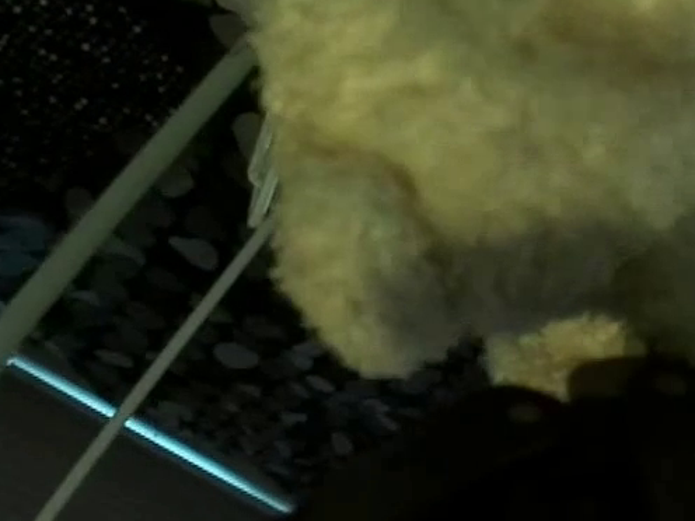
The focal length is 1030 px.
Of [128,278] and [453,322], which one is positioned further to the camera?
[128,278]

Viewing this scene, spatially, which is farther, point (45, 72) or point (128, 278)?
point (128, 278)

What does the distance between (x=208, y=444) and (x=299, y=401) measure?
0.298m

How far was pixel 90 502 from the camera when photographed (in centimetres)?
132.6

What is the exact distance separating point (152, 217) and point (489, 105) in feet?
2.479

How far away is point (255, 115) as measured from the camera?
67.6 cm

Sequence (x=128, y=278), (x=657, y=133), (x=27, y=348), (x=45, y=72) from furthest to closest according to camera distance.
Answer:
(x=27, y=348) → (x=128, y=278) → (x=45, y=72) → (x=657, y=133)

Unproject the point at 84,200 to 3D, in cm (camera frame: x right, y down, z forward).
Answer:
(-21.0, -4.9, 87.9)

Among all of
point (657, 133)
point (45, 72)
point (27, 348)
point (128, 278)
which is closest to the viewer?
point (657, 133)

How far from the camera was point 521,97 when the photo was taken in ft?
0.389

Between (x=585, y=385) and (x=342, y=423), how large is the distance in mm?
955

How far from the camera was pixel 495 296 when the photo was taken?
5.21 inches

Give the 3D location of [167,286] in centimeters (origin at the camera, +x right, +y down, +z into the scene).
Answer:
(-15.8, 2.3, 95.8)

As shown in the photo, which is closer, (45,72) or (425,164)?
(425,164)

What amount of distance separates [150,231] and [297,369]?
0.214m

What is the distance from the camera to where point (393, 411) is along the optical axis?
1002mm

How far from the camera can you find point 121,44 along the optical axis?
622 mm

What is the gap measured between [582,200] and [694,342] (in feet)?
0.085

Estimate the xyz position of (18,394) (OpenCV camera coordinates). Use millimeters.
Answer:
(-399, 164, 1352)

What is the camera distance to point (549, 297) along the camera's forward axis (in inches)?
5.19

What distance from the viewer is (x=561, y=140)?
0.119 metres

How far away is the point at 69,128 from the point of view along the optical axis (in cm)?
64.6

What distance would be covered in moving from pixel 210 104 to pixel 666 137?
0.369 feet
